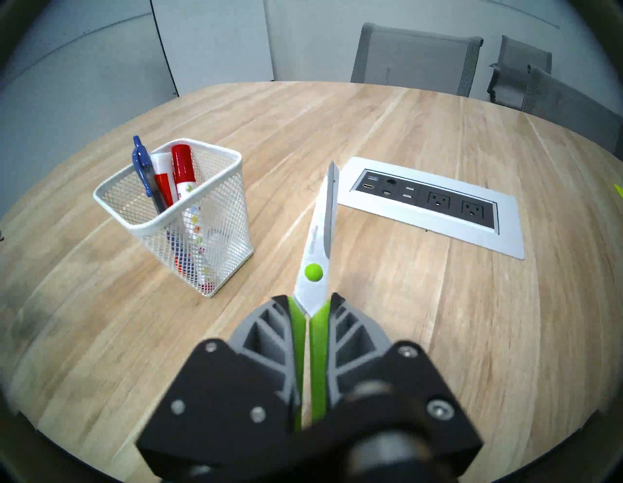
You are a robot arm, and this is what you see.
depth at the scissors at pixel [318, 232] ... 5 inches
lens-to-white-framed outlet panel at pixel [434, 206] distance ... 11 inches
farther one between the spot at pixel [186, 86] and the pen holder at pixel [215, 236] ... the spot at pixel [186, 86]
